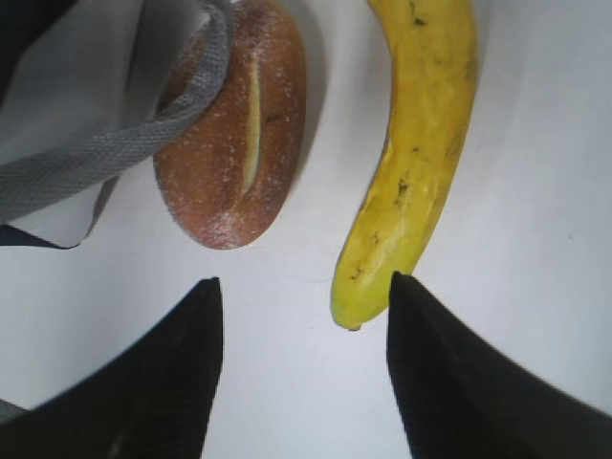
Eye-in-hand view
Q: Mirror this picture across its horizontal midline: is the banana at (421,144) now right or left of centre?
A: Right.
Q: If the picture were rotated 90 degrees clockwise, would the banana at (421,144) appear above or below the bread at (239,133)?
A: Below.
